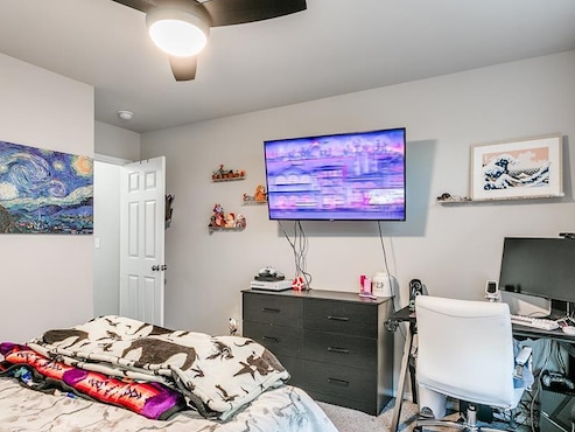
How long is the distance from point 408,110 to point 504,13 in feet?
3.36

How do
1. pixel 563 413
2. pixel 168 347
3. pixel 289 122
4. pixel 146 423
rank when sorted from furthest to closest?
pixel 289 122
pixel 563 413
pixel 168 347
pixel 146 423

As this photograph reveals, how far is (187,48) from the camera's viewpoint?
1867 mm

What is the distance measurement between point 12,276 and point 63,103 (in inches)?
53.8

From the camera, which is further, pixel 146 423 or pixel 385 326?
pixel 385 326

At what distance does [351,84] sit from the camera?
3146 millimetres

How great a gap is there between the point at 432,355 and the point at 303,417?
103 centimetres

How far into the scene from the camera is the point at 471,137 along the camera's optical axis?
2811mm

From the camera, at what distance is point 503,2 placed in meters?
2.03

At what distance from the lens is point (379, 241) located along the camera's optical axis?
314 cm

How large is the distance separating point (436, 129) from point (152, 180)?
9.25 feet

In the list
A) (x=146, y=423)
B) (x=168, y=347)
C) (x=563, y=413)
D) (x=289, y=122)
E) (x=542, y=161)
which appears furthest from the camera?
(x=289, y=122)

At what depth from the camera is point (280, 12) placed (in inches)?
67.9

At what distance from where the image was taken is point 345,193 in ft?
9.98

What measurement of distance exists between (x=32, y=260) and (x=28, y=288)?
20 cm

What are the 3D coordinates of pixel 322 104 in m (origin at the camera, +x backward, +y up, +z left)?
(-3.47, 1.01, -0.33)

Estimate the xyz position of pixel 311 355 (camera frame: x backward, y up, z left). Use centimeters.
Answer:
(-293, -111, -20)

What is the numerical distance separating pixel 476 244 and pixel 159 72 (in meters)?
2.73

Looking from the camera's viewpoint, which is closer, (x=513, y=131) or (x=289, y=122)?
(x=513, y=131)

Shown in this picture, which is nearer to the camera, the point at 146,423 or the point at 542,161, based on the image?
the point at 146,423

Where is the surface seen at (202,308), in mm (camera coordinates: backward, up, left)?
(-4109, -1012, 916)

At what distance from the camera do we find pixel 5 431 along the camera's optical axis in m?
1.24

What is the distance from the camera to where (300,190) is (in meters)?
3.25
